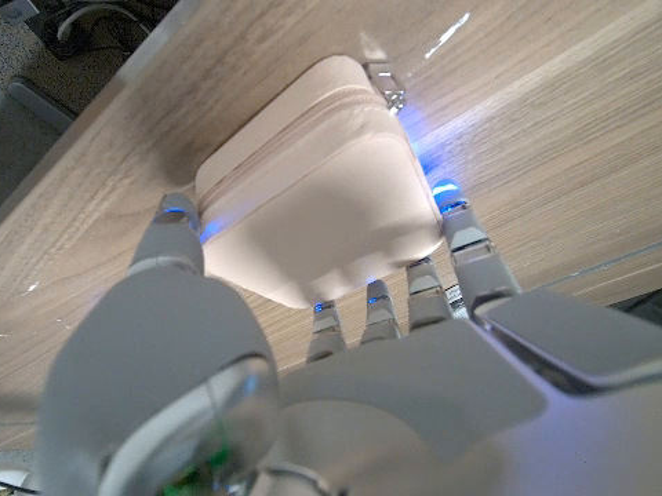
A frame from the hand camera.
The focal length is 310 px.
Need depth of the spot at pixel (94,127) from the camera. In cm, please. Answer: 12.3 centimetres.
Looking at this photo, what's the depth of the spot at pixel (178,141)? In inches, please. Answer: The camera is 5.5 inches from the spot at pixel (178,141).
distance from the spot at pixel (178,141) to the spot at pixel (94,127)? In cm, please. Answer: roughly 3.5 centimetres
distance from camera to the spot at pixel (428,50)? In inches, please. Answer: 5.7 inches, roughly.
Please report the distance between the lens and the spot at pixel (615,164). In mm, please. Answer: 257 millimetres or so.
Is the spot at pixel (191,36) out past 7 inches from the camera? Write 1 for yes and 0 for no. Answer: 0
